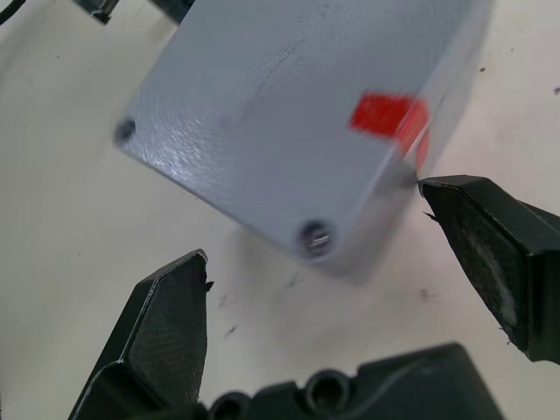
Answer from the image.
What's the camera depth reading for the spot at (156, 134)?
1: 4.8 cm
2: 8.8 cm
3: 16.3 cm
4: 29.9 cm
2
The spot at (543, 172) is how far from the camera?
1: 4.9 cm
2: 10.6 cm
2
Which is closer to the camera if you compare the spot at (381, 174) and the spot at (402, 286)?
1: the spot at (402, 286)
2: the spot at (381, 174)
2
Quick one: depth of the spot at (169, 311)?
1: 14.5 cm
2: 8.0 cm
2
